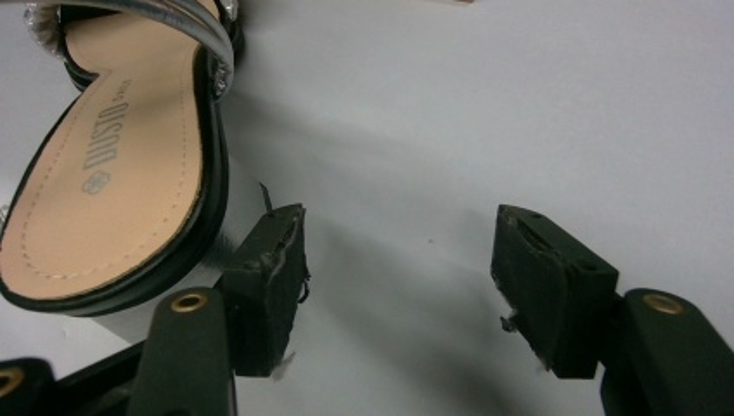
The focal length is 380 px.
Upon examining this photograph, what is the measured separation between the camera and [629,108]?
14.5 centimetres

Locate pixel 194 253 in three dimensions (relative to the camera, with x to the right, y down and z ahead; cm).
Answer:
(-3.9, 1.0, 8.4)

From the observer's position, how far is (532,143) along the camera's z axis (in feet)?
0.47

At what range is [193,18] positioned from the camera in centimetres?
9.8

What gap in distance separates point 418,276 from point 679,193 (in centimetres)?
9.3

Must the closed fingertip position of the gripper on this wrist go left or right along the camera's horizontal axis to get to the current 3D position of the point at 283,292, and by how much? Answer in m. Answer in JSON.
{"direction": "left", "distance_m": 0.025}

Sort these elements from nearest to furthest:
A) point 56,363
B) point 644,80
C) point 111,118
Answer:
point 111,118 < point 56,363 < point 644,80

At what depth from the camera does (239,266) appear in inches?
2.64

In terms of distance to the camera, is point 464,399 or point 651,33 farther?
point 651,33

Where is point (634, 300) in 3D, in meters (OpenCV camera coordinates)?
(0.046, 0.016, 0.064)

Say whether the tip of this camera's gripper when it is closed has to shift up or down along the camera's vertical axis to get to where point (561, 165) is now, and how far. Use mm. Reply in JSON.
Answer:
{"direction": "up", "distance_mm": 22}

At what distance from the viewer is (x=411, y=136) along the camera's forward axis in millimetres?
152

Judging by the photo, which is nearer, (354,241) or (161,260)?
(161,260)

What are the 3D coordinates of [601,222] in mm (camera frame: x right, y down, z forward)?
(78, 5, 125)

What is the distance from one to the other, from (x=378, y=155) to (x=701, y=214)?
111 mm

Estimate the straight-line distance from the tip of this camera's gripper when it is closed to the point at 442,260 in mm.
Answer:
24

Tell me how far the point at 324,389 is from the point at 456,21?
0.17 m

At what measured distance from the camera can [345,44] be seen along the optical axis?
18.4cm

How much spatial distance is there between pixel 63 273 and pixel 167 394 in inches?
2.01

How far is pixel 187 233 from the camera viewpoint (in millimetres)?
81

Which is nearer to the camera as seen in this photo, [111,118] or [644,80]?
[111,118]

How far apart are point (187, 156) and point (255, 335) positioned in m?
0.05

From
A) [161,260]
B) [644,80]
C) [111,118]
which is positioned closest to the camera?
[161,260]

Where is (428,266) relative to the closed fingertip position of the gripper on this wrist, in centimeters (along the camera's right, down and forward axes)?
(1.2, 1.3, 1.3)

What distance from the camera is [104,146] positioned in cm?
9.7

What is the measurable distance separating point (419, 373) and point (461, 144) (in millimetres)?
84

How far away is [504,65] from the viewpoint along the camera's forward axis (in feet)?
0.54
